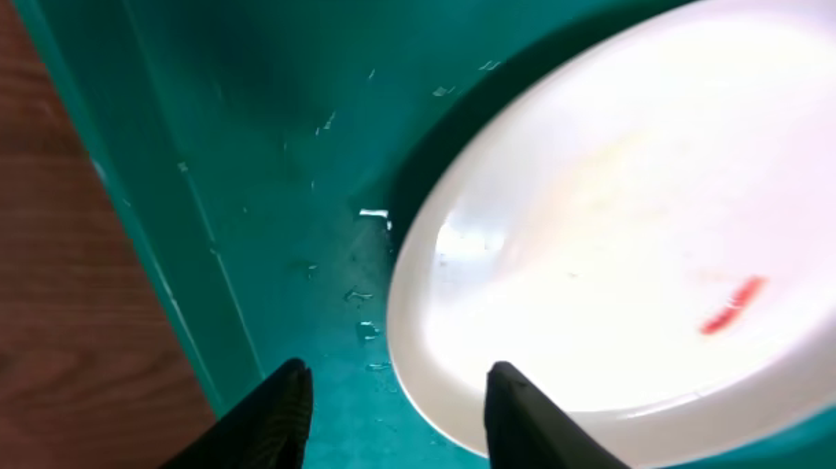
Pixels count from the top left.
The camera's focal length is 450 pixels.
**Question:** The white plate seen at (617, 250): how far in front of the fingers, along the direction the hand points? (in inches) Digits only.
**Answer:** 1.9

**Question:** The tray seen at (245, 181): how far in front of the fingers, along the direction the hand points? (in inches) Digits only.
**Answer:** 2.0

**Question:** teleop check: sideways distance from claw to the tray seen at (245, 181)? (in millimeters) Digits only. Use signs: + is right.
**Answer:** -44

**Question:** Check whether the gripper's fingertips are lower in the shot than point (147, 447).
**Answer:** no

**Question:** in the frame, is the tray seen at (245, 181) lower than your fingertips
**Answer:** no

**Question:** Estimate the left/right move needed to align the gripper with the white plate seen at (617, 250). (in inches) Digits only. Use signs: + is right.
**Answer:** 2.7

